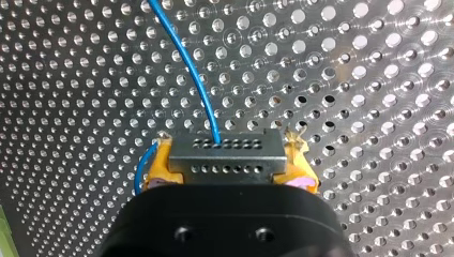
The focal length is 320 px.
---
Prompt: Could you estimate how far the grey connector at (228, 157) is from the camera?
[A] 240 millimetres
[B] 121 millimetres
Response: B

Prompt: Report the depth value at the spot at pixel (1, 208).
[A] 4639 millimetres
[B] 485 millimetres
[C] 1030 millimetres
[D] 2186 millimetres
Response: B

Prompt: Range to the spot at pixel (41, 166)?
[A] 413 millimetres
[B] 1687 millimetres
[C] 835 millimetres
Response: A

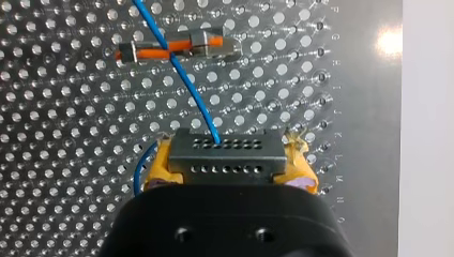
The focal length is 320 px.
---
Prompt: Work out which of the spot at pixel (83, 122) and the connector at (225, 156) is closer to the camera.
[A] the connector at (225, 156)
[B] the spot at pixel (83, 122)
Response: A

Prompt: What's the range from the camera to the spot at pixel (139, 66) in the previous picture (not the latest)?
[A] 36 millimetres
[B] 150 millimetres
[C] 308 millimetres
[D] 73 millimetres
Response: C

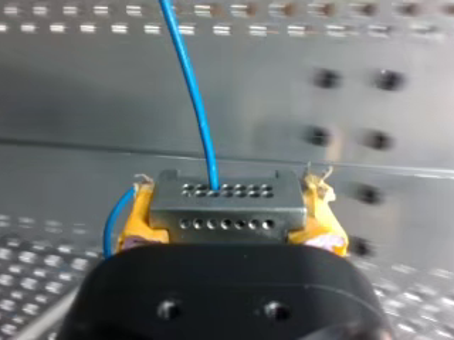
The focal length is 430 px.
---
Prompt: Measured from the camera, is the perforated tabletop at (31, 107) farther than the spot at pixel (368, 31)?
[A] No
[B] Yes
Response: B

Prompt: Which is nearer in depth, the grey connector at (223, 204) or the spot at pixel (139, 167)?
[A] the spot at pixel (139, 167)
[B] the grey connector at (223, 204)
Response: B

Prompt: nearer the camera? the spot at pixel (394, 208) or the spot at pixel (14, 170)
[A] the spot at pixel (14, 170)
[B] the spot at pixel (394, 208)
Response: B

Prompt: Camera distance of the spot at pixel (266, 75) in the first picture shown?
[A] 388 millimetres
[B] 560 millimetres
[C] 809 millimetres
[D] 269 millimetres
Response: D

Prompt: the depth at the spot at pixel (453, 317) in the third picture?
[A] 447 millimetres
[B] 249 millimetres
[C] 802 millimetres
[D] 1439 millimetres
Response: B

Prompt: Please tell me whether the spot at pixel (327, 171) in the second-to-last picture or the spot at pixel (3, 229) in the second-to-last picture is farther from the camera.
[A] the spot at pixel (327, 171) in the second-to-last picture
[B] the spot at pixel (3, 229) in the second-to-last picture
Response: B

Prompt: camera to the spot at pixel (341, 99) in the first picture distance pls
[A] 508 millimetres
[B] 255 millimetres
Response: B

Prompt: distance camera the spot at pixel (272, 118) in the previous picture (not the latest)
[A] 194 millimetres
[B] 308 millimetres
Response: B

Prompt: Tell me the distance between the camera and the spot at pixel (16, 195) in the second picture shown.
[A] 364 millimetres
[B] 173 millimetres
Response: A

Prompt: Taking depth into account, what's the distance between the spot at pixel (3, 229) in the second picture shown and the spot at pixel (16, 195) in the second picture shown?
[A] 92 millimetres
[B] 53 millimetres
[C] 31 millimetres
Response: B

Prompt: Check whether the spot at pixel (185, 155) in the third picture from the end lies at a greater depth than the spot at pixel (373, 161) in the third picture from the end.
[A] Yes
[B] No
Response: B

